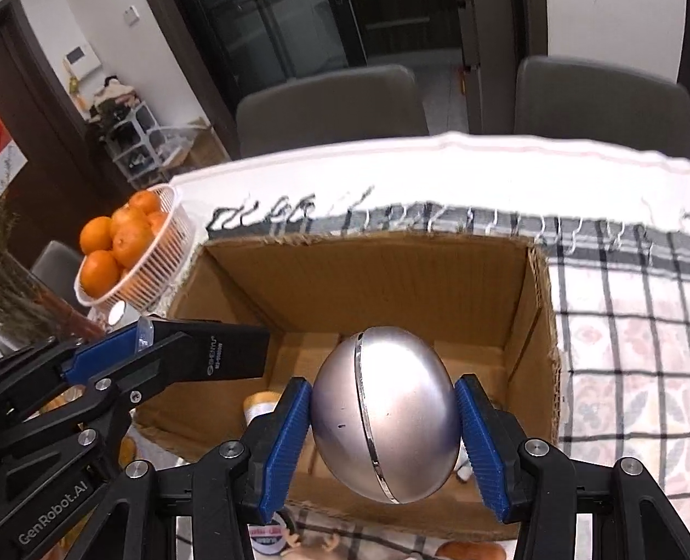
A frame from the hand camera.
Operator: The black underside at (217,351) to the open cardboard box at (366,269), how far?
Options: 11 cm | 6 cm
Robot: 11 cm
Operator: Estimate the depth separation of the point at (257,198) relative to the point at (651,385).
Options: 169 cm | 99 cm | 33 cm | 57 cm
Robot: 33 cm
Operator: Going by depth from the camera, is the open cardboard box at (366,269) the nearer one relative to the black underside at (217,351)?
Options: No | Yes
Robot: No
Operator: How much distance separates the camera from the point at (557,189)?
Options: 36 cm | 70 cm
Robot: 36 cm
